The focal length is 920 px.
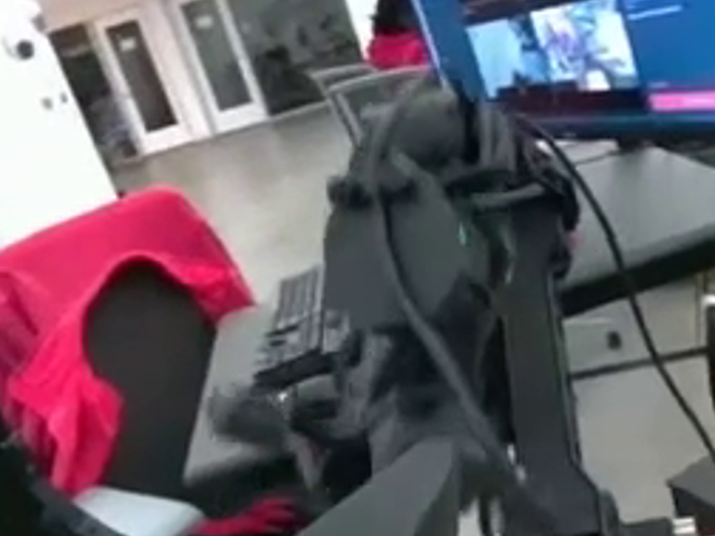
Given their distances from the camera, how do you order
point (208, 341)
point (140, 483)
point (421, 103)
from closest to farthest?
point (421, 103), point (140, 483), point (208, 341)

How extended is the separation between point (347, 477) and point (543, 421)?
208 mm

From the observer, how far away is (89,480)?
4.628 ft

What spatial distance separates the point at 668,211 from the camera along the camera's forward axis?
44.89 inches

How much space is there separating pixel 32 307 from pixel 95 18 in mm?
3860

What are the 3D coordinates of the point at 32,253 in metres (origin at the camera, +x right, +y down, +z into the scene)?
(-0.514, -0.019, 1.590)

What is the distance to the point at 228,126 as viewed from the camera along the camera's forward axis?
5268 millimetres

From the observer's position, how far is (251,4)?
5.159 m

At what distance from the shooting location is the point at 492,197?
0.464 meters

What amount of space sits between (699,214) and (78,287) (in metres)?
1.006

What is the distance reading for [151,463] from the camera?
1472 millimetres

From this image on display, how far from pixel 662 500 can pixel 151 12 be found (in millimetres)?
3891

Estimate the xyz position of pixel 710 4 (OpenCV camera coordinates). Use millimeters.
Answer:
(334, -250, 841)

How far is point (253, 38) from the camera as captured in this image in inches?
204.62

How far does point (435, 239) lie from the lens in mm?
389

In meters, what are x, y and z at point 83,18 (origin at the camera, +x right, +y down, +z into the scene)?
(-1.362, -1.266, 5.047)

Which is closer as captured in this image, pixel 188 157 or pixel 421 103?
pixel 421 103

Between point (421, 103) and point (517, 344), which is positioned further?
point (517, 344)

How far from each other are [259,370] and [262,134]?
14.072ft

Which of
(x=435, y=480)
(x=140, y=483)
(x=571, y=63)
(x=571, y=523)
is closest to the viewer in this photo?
(x=435, y=480)

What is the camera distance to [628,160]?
144.5cm

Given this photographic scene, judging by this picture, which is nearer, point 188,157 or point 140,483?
point 140,483

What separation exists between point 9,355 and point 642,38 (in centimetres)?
105.7
